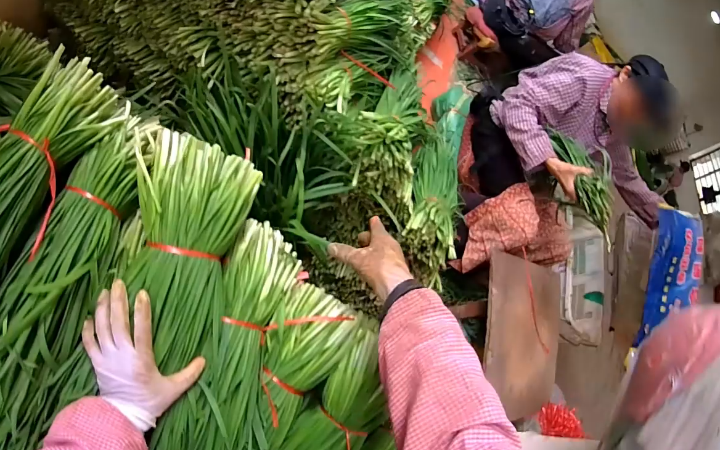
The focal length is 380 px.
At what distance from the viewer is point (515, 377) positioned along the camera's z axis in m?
0.917

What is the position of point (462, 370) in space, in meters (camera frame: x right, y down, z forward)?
(0.103, 0.133, 0.329)

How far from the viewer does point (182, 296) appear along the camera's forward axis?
1.172 ft

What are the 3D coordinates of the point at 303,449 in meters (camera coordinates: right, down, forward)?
(-0.059, 0.309, 0.453)

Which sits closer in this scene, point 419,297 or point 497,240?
point 419,297

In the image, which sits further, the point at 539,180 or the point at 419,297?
the point at 539,180

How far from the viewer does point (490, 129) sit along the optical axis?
1.225m

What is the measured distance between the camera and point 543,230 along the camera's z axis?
3.867 ft

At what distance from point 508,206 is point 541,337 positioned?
1.333 feet

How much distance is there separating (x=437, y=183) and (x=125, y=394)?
71.9cm

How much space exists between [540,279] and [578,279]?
0.870 meters

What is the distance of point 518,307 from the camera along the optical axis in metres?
0.956

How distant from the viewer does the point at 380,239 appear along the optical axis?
1.558ft

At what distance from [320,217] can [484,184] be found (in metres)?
0.668

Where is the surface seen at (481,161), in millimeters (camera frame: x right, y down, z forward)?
(412, -202, 1202)

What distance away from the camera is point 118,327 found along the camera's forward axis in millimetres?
319

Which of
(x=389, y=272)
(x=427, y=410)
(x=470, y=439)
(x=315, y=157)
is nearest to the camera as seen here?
(x=470, y=439)

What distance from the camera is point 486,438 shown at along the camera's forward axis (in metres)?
0.274

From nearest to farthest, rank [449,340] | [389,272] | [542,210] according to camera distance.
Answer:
[449,340] < [389,272] < [542,210]

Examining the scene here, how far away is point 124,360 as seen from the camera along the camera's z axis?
1.030 ft

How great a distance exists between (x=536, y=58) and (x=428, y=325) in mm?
1867

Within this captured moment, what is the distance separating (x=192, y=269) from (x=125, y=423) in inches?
7.13
